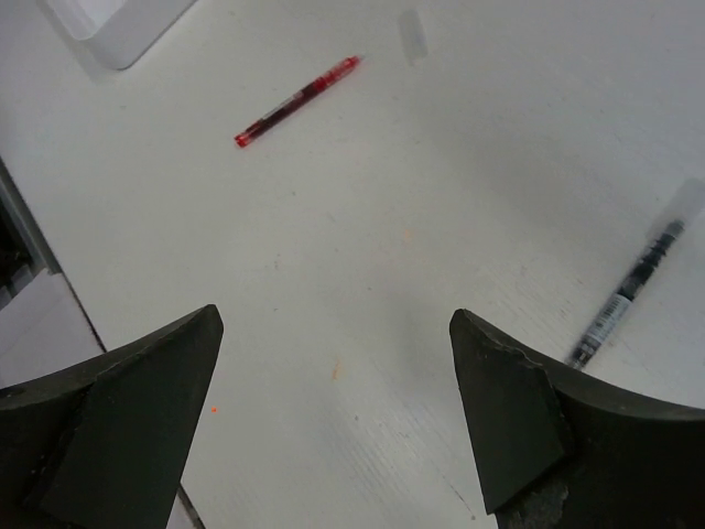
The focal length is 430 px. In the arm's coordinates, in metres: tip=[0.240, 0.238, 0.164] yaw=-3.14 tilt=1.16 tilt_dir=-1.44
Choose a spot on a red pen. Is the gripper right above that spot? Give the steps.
Red pen: pixel (346, 65)
Going straight down, the gripper lands at: (404, 349)
Error right in the picture ≈ -0.038 m
Error up in the picture ≈ 0.215 m
Picture right, in the arm's axes = (cos(yaw), sin(yaw)) = (cos(-3.14), sin(-3.14)) = (-1.000, -0.002)
Picture up, in the arm's axes = (-sin(yaw), cos(yaw)) = (0.002, -1.000)
Move = error right · picture right + error up · picture up = -0.038 · (-1.000, -0.002) + 0.215 · (0.002, -1.000) = (0.038, -0.215) m
New position = tip + move = (0.240, 0.238) + (0.038, -0.215) = (0.278, 0.023) m
Length of the move = √(0.038² + (-0.215)²) = 0.218 m
Lined up (within 0.02 m)? 0.218 ≥ 0.02, so no
